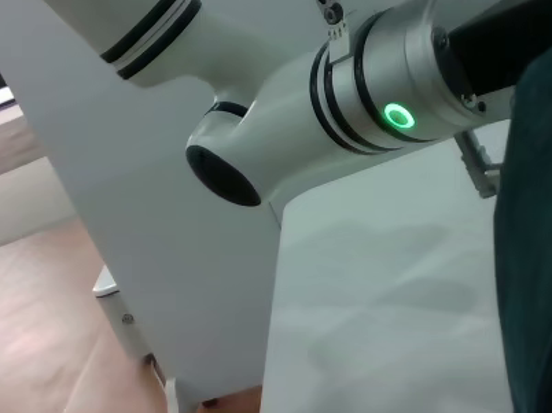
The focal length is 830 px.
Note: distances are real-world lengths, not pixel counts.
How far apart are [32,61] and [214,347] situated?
652 mm

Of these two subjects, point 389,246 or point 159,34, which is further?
point 389,246

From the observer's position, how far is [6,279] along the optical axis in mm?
3037

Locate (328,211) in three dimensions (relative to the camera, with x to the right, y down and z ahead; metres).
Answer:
(0.041, 0.004, 0.639)

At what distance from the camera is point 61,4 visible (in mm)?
400

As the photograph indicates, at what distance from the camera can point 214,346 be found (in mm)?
1673

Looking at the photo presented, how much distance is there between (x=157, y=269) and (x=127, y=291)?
0.079m

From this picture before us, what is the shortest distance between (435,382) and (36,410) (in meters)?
1.854

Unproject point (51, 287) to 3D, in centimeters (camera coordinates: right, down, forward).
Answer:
(-73.8, 26.7, 279.5)

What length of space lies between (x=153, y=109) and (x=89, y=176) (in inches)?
7.19

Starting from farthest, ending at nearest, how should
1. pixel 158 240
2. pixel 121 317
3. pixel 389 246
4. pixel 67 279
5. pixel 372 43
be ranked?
pixel 67 279, pixel 121 317, pixel 158 240, pixel 389 246, pixel 372 43

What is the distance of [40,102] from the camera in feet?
4.767

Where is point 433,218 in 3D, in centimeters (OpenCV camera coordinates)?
(10.7, 0.8, 56.2)

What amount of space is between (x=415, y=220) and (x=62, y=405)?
1679 millimetres

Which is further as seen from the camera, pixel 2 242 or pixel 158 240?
pixel 2 242

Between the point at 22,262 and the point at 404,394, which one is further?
the point at 22,262

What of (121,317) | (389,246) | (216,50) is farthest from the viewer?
(121,317)

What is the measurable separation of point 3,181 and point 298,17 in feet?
9.452

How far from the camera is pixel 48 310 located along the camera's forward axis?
263.3 centimetres

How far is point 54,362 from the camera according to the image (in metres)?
2.286

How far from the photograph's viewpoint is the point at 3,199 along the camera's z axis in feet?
11.941

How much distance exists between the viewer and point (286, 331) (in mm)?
506

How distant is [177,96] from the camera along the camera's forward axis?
1.423 meters
